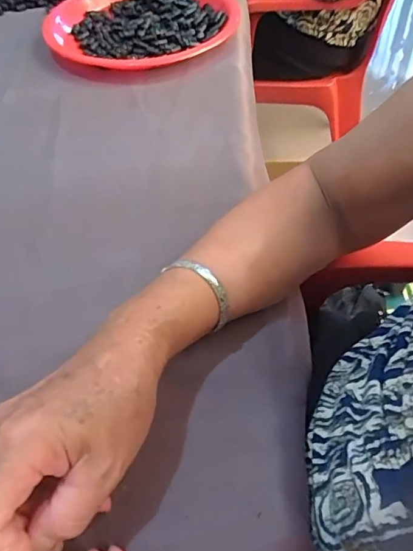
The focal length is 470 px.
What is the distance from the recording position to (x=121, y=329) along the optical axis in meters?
0.27

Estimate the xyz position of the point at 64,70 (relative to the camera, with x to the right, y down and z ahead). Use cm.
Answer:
(-17.8, -25.6, 57.7)

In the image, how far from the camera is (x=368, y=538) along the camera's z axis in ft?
0.88

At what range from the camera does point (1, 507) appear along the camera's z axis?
206 millimetres

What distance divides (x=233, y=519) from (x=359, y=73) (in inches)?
36.41

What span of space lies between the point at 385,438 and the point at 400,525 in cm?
4.6

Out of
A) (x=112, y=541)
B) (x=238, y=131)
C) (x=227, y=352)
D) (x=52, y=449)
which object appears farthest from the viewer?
(x=238, y=131)

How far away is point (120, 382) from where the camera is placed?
0.24m

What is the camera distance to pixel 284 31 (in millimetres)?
844

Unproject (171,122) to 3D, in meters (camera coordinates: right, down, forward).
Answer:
(-0.040, -0.175, 0.531)

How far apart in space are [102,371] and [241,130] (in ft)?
1.15

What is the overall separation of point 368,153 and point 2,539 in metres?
0.30

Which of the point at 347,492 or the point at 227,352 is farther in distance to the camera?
the point at 227,352

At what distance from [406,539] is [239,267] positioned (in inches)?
7.03

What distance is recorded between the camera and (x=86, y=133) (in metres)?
0.53

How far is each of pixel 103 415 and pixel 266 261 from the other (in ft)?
0.51

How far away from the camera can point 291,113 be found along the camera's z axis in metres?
1.30

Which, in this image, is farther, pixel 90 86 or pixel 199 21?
pixel 199 21

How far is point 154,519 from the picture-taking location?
27.5 cm

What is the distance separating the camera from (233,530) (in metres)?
0.27

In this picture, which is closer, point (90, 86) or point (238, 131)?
point (238, 131)

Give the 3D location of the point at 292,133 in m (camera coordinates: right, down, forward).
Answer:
(0.250, -0.413, 1.343)

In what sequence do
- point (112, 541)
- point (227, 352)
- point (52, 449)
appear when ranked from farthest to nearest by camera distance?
point (227, 352)
point (112, 541)
point (52, 449)
